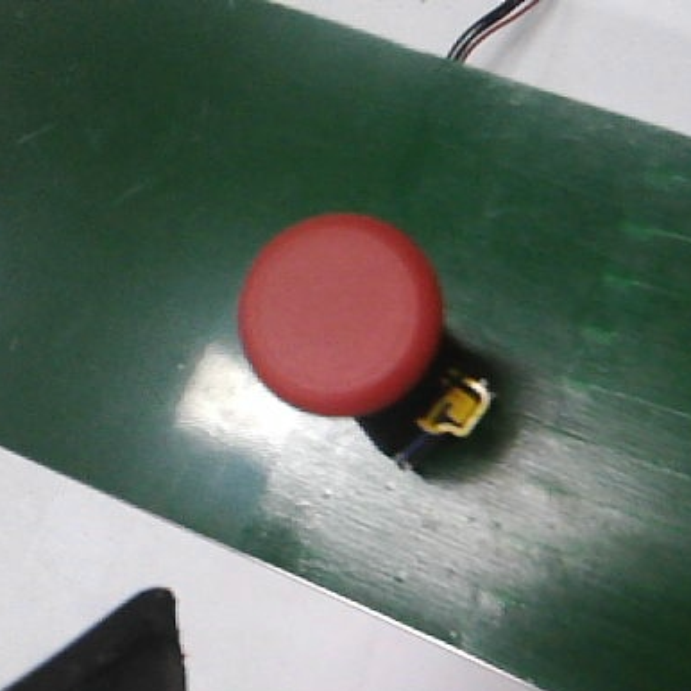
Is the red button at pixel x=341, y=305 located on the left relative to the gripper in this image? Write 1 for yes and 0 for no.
1
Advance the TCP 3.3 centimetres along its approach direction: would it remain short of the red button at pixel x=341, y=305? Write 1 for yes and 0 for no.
1
